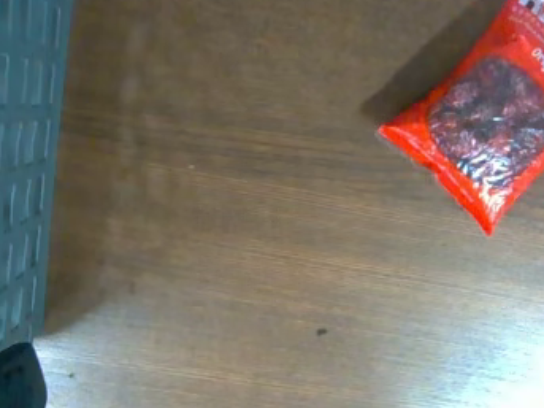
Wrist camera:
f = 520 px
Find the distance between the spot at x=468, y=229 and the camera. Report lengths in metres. About 0.388 meters
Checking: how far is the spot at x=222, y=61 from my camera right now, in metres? About 0.380 meters
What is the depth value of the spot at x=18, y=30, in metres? About 0.291 meters
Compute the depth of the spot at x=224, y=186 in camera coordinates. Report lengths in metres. About 0.396 meters
